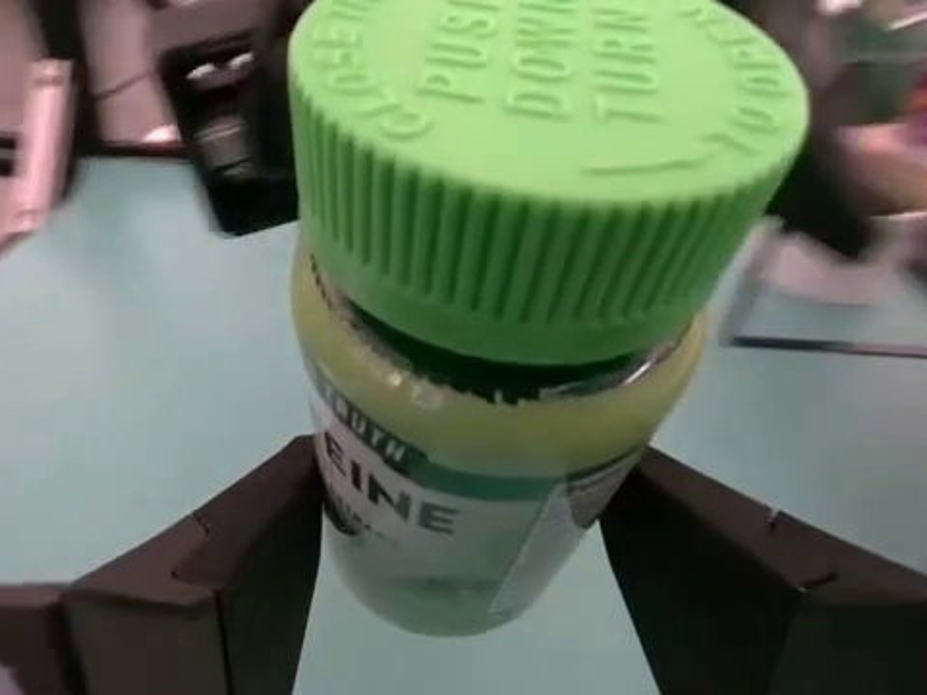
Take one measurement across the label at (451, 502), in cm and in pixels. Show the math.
Real size ≈ 3.7 cm
Edge pixels: (321, 472), (582, 534)
Apparent size = √((582 - 321)² + (534 - 472)²) = 268 px
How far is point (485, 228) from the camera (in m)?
0.049
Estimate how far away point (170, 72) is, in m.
0.135
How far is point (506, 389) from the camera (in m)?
0.063
